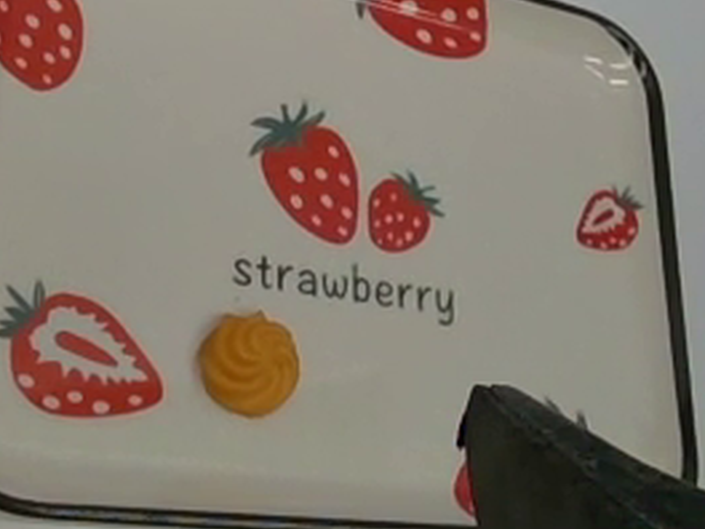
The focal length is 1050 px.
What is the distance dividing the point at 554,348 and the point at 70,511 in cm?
24.2

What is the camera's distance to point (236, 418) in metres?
0.406

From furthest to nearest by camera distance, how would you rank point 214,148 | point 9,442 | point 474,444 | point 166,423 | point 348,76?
point 348,76
point 214,148
point 166,423
point 9,442
point 474,444

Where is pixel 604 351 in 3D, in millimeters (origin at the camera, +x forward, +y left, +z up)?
(511, -117, -41)

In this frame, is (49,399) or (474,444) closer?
(474,444)

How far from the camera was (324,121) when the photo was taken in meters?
0.466

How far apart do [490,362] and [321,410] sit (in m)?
0.090

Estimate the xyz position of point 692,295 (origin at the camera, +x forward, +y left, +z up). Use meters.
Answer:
(0.553, -0.170, -0.016)

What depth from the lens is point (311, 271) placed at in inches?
17.39

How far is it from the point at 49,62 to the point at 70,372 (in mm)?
125

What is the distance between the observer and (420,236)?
476 mm

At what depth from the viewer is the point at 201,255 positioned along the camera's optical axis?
1.371 ft

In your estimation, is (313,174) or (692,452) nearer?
(313,174)

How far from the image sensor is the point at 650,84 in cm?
55.9

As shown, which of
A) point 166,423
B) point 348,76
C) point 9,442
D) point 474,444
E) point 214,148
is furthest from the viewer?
point 348,76

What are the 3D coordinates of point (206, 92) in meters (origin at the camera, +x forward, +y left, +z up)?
(0.439, 0.062, 0.073)

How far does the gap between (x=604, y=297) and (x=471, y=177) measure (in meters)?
0.089

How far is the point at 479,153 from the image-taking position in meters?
0.505

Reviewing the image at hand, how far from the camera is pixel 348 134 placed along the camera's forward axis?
470mm

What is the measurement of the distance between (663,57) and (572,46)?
7.0 centimetres

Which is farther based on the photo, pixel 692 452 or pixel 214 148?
pixel 692 452

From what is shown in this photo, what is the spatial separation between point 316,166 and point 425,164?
0.058 m

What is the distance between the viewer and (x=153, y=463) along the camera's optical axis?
0.384 metres
